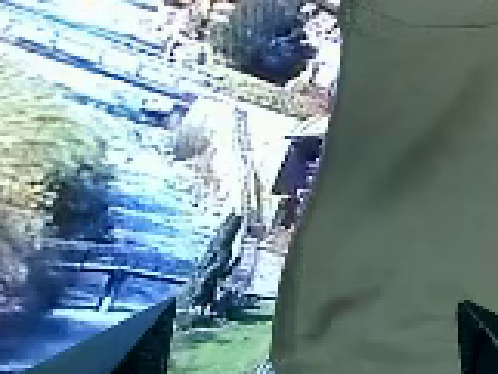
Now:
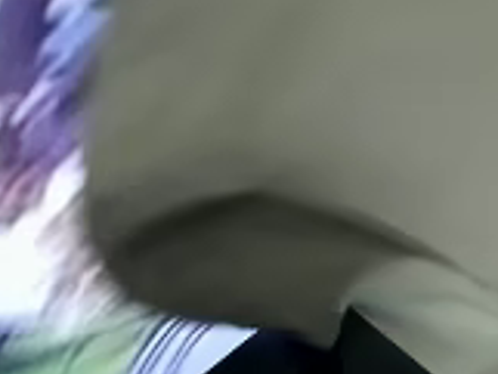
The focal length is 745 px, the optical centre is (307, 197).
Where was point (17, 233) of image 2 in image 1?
[263, 251]
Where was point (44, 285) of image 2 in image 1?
[271, 282]
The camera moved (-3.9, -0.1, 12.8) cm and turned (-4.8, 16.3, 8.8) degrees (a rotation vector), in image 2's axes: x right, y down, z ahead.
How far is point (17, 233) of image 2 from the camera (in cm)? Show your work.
In image 1: (263, 251)
Lens distortion: small
Without the rotation = (263, 251) rotated by (4.8, -16.3, -8.8) degrees = (46, 213)
Disparity in x = 46 - 17 = 29 px
Pixels from centre = 46 - 307 = -261 px
Depth = (focal length × move right - pixels from centre × move ahead) / disparity = (745 × (-3.9) - (-261) × 12.8) / 29 = (-2905.5 - (-3340.8)) / 29 = 435.3 / 29 = 15.0 cm
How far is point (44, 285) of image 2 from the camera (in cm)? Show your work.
In image 1: (271, 282)
Lens distortion: small
Without the rotation = (271, 282) rotated by (4.8, -16.3, -8.8) degrees = (61, 244)
Disparity in y = 244 - 285 = -41 px
Pixels from centre = 244 - 197 = 47 px
Depth = (focal length × move down - pixels from centre × move ahead) / disparity = (745 × (-0.1) - 47 × 12.8) / (-41) = (-74.5 - 601.6) / (-41) = -676.1 / (-41) = 16.5 cm
